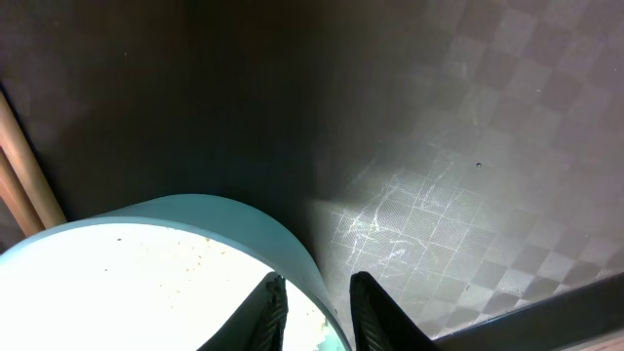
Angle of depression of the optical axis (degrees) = 72 degrees
